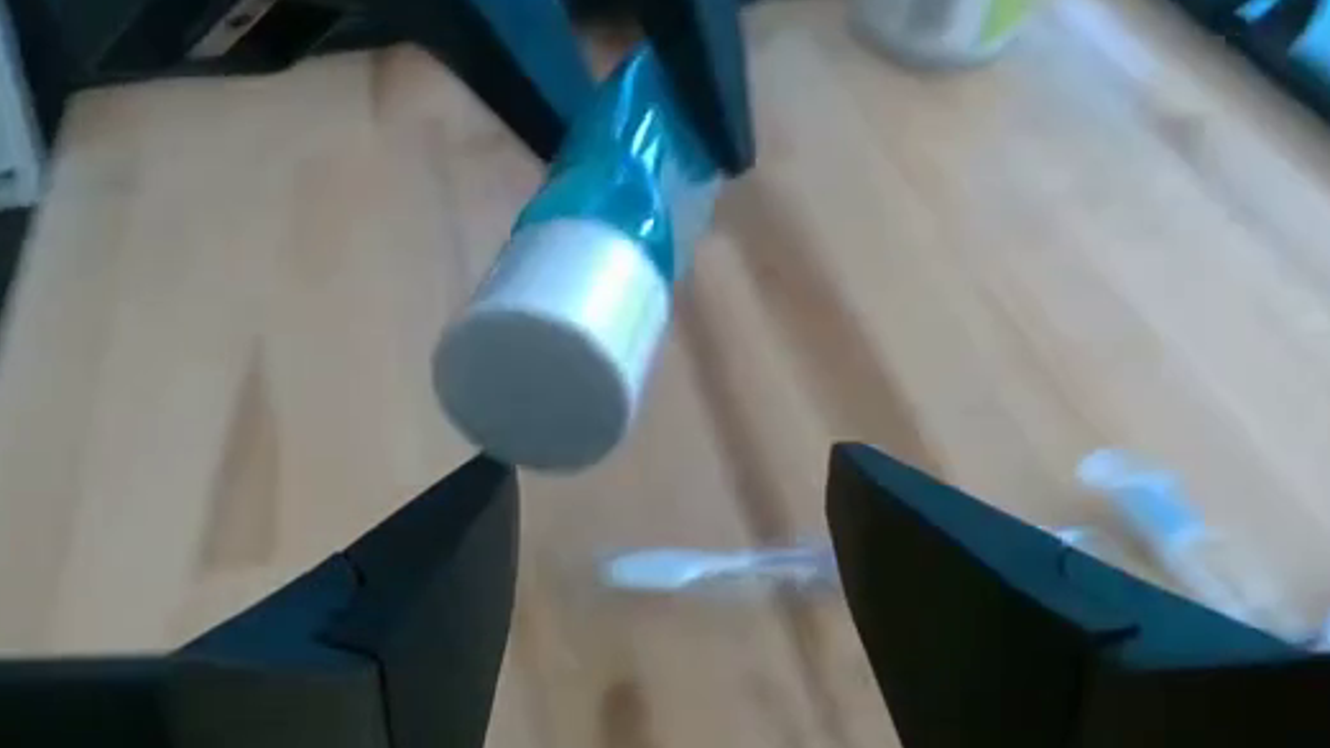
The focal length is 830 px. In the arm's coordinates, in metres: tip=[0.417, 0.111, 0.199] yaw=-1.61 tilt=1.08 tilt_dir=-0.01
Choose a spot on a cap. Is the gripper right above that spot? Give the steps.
Cap: at (555, 358)
Going straight down, the gripper lands at: (688, 469)
Gap right in the image ≈ -0.015 m
Gap up in the image ≈ -0.005 m (measured in the arm's xy plane; from this camera angle, the point appears above the landing spot)
Image right, in the arm's axes = (cos(yaw), sin(yaw)) = (cos(-1.61), sin(-1.61)) = (-0.039, -0.999)
Image up, in the arm's axes = (-sin(yaw), cos(yaw)) = (0.999, -0.039)
Move = gap right · image right + gap up · image up = -0.015 · (-0.039, -0.999) + (-0.005) · (0.999, -0.039) = (-0.004, 0.015) m
Goal = tip + move = (0.417, 0.111) + (-0.004, 0.015) = (0.413, 0.126) m
Length of the move = √((-0.004)² + 0.015²) = 0.016 m
Lined up (within 0.02 m)? 0.016 < 0.02, so yes
